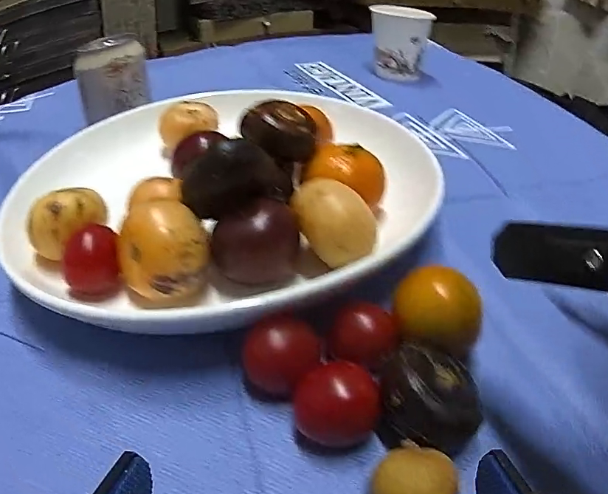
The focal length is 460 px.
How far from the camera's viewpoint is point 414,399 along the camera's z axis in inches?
5.47

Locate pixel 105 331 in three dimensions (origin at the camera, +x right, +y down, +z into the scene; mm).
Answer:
(-94, 37, 198)

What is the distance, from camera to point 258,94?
35.3 cm

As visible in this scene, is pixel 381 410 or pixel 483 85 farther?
pixel 483 85

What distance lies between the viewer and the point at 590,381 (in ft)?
0.558

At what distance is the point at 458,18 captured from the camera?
1.371m

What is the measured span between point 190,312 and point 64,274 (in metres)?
0.079

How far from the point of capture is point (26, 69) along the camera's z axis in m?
1.112

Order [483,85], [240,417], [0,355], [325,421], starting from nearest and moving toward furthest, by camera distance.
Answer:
1. [325,421]
2. [240,417]
3. [0,355]
4. [483,85]

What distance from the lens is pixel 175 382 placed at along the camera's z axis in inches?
6.90

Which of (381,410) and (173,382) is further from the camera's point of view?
(173,382)

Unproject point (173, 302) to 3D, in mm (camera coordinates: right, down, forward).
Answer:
(-57, 23, 190)

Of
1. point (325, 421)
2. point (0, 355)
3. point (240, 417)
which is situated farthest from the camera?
point (0, 355)

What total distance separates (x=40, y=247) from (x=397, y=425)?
0.184 meters

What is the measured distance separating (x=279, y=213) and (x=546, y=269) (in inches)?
4.30

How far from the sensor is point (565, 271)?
119 mm

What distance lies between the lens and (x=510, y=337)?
0.192 meters

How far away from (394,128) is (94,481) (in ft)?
0.879

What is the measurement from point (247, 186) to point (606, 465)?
0.617ft

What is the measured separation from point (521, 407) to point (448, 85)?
1.392 ft

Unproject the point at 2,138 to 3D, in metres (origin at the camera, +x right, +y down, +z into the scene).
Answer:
(-0.340, -0.140, 0.428)

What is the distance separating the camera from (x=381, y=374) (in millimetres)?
151
